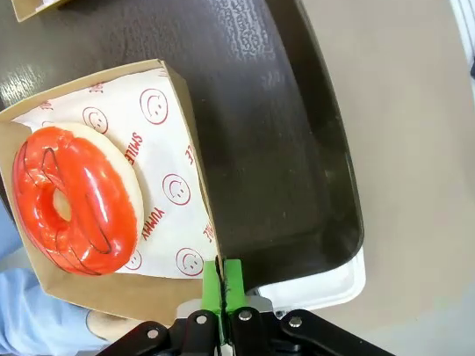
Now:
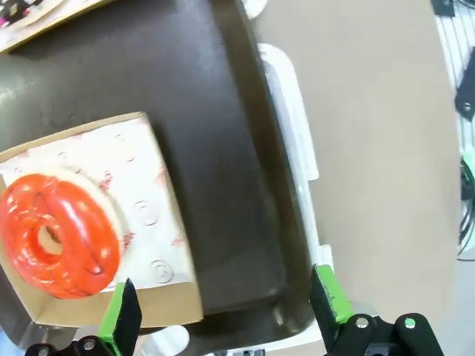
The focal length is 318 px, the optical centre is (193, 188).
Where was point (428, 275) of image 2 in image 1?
[453, 239]
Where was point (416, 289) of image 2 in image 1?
[442, 253]
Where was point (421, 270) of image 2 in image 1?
[447, 233]
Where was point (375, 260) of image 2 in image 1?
[402, 220]
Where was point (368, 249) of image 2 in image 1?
[395, 208]
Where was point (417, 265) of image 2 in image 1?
[442, 227]
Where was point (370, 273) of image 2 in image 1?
[397, 234]
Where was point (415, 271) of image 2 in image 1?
[441, 233]
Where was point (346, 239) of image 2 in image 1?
[374, 198]
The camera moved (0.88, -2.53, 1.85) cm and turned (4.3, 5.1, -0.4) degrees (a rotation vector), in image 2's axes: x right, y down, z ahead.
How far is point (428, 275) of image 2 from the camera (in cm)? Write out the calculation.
In image 1: (453, 239)
Lens distortion: too large to triangulate
Depth ≈ 42.8 cm
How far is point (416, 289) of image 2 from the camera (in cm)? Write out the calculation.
In image 1: (442, 253)
Lens distortion: too large to triangulate
Depth ≈ 43.9 cm
